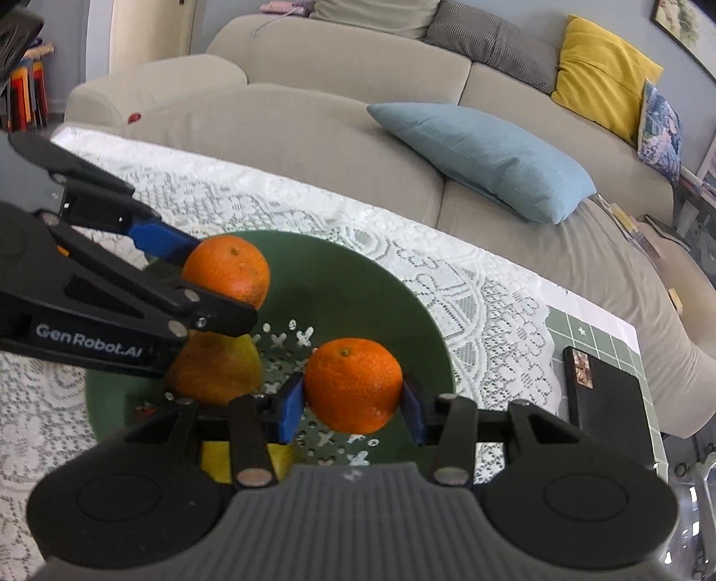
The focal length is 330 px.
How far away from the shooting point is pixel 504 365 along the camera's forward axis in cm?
30.3

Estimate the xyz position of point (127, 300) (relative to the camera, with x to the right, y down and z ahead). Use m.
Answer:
(-0.066, 0.000, 0.082)

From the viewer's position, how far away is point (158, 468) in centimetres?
5.1

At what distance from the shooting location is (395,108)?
609 millimetres

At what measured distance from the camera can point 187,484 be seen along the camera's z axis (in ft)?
0.160

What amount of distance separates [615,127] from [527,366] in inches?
45.88

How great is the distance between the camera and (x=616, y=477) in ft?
0.141

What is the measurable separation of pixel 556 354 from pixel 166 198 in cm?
51.2

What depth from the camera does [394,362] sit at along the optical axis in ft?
0.453

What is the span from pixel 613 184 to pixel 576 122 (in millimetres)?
264

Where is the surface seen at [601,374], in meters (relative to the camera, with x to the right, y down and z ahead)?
(0.287, 0.085, 0.305)

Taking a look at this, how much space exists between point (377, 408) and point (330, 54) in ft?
3.932

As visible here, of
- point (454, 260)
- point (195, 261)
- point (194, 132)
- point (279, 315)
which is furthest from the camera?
point (194, 132)

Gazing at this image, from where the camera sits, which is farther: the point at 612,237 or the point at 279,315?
the point at 612,237

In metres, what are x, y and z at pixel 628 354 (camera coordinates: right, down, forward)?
(0.414, 0.080, 0.374)

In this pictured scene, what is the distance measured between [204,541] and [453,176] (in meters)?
0.673

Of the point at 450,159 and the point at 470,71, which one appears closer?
the point at 450,159

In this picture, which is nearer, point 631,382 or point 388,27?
point 631,382

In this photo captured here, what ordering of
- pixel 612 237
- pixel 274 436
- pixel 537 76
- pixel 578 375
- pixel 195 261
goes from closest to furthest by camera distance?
pixel 274 436 → pixel 195 261 → pixel 578 375 → pixel 612 237 → pixel 537 76

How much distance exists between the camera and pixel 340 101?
2.654 feet

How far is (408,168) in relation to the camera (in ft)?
1.926

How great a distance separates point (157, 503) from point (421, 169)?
0.653 metres

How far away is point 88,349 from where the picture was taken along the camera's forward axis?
69mm
